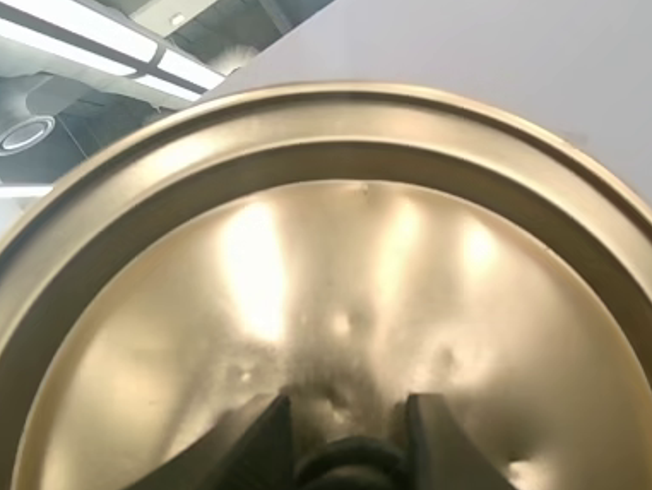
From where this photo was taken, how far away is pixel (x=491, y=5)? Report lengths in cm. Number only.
48.7
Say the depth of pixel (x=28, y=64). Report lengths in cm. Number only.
232.6
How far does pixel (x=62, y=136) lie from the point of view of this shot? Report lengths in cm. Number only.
259.9
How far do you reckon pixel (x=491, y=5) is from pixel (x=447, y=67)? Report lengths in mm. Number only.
61
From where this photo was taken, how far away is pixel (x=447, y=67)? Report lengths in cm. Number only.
47.9
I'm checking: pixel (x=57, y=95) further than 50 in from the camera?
yes
